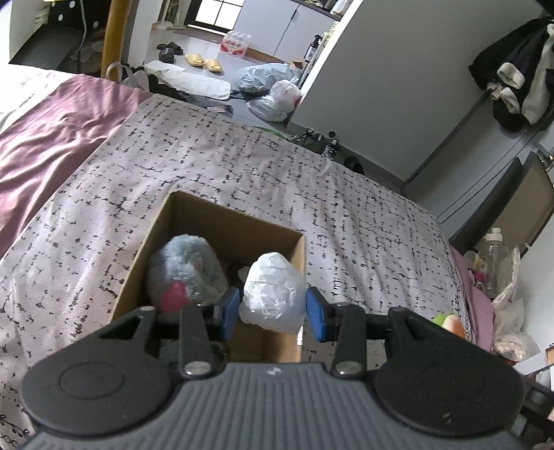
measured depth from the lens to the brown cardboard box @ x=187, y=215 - 25.7 cm.
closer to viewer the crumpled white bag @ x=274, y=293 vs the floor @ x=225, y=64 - The crumpled white bag.
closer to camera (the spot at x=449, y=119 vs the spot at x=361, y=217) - The spot at x=361, y=217.
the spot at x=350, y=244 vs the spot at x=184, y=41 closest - The spot at x=350, y=244.
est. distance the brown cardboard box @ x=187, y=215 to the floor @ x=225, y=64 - 191.2 cm.
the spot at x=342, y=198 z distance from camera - 49.2 cm.
